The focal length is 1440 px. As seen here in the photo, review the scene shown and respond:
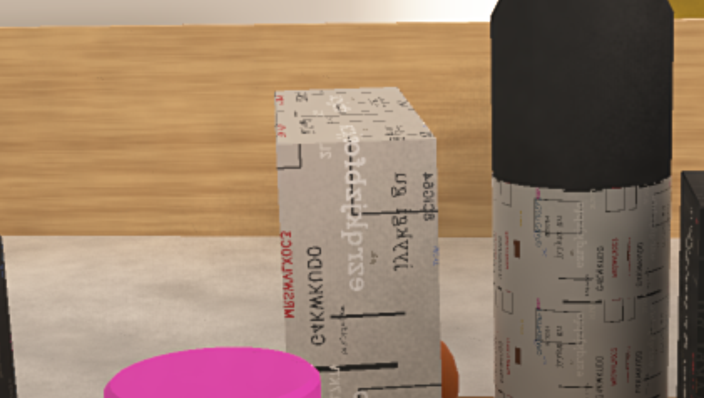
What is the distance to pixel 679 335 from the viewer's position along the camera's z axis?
687 mm

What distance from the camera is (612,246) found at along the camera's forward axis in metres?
0.669

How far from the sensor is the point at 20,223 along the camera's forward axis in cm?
135.9

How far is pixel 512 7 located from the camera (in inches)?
26.37

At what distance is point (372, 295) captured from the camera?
1.807ft

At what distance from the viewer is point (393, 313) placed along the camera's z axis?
55.3cm

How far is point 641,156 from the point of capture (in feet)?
2.185

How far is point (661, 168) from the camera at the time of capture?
67.7 cm

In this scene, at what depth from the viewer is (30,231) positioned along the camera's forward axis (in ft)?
4.459
